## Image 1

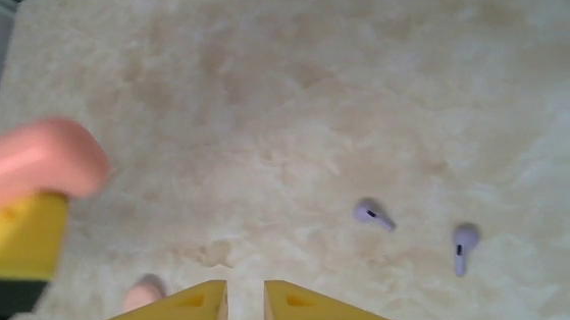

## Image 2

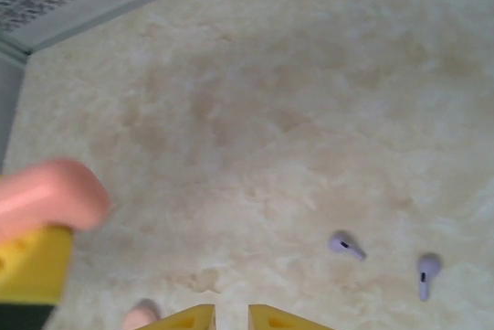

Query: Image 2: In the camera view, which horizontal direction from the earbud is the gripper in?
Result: left
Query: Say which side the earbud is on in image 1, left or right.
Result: right
